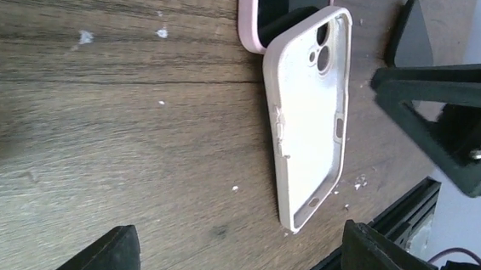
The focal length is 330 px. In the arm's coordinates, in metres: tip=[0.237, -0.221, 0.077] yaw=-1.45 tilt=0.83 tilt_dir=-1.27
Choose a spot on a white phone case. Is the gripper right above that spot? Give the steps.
White phone case: pixel (306, 83)
Going straight down, the gripper lands at: (118, 171)
Gap right in the picture ~ 0.119 m
Gap up in the picture ~ 0.023 m
Picture right, in the arm's axes = (cos(yaw), sin(yaw)) = (cos(-1.45), sin(-1.45)) = (0.121, -0.993)
Picture up, in the arm's axes = (-sin(yaw), cos(yaw)) = (0.993, 0.121)
Move = gap right * picture right + gap up * picture up = 0.119 * (0.121, -0.993) + 0.023 * (0.993, 0.121) = (0.037, -0.115) m
New position = tip + move = (0.237, -0.221) + (0.037, -0.115) = (0.274, -0.336) m
Distance to move = sqrt(0.037**2 + (-0.115)**2) = 0.121 m
Lined up (within 0.02 m)? 0.121 >= 0.02, so no
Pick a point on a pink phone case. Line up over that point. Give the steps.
Pink phone case: pixel (245, 30)
Going straight down, the gripper lands at: (118, 171)
Gap right in the picture ~ 0.070 m
Gap up in the picture ~ 0.056 m
Picture right, in the arm's axes = (cos(yaw), sin(yaw)) = (cos(-1.45), sin(-1.45)) = (0.121, -0.993)
Picture up, in the arm's axes = (-sin(yaw), cos(yaw)) = (0.993, 0.121)
Move = gap right * picture right + gap up * picture up = 0.070 * (0.121, -0.993) + 0.056 * (0.993, 0.121) = (0.064, -0.063) m
New position = tip + move = (0.237, -0.221) + (0.064, -0.063) = (0.301, -0.284) m
Distance to move = sqrt(0.064**2 + (-0.063)**2) = 0.090 m
Already lined up (within 0.02 m)? 0.090 >= 0.02, so no
